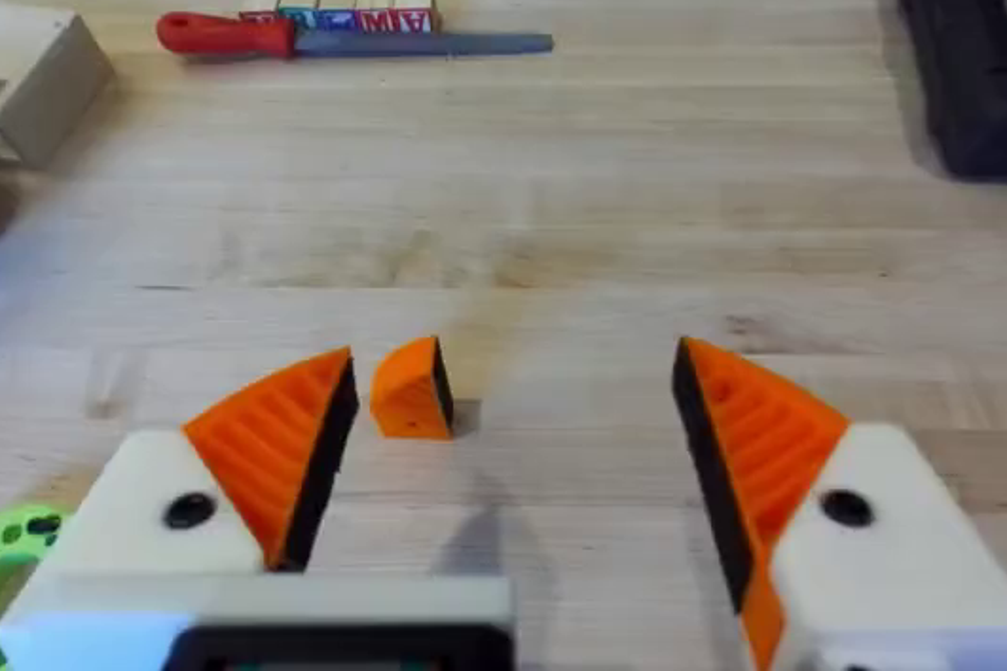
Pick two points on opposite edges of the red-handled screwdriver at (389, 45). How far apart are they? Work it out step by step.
Actual size ≈ 28.1 cm
Edge pixels: (158, 31), (519, 54)
Size in pixels = √((519 - 158)² + (54 - 31)²) = 362 px
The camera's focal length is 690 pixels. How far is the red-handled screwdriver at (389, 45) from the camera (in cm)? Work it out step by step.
Depth = focal length · actual size / size in pixels = 690 · 28.1 / 362 = 53.6 cm
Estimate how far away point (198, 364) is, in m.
0.419
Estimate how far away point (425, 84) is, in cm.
53.7
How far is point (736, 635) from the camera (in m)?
0.335
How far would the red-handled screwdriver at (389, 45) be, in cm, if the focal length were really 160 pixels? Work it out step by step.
Depth = focal length · actual size / size in pixels = 160 · 28.1 / 362 = 12.4 cm
